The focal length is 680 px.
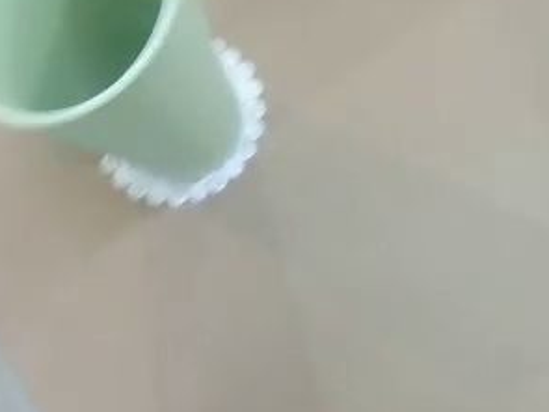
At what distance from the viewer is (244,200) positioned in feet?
1.19

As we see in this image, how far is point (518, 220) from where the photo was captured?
33.8cm

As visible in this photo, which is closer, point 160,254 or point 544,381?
point 544,381

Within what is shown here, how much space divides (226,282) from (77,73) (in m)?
0.14

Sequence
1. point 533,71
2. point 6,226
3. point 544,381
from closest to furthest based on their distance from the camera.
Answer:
point 544,381 → point 533,71 → point 6,226

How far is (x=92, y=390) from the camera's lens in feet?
1.17

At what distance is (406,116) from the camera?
356 millimetres

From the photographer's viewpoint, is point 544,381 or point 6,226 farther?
point 6,226

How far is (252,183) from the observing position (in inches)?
14.27

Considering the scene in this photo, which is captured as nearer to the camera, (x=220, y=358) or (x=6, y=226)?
(x=220, y=358)

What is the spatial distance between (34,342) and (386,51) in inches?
10.12

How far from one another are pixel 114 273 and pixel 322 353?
0.403 feet

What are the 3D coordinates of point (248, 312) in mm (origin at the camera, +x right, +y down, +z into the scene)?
(-14, 55, 351)

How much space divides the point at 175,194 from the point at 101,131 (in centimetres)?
13.9

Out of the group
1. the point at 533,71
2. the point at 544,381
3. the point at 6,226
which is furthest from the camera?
the point at 6,226

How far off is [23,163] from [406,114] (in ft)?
0.73

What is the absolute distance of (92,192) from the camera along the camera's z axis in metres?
0.38

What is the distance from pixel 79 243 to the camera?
0.37 metres

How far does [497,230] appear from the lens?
0.34 meters

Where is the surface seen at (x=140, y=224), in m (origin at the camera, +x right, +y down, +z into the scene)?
(-0.074, 0.009, 0.368)

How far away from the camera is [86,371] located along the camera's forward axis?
36.0 centimetres

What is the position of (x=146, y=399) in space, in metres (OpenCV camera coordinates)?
(-0.071, 0.103, 0.352)

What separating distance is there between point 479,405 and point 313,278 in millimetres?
109
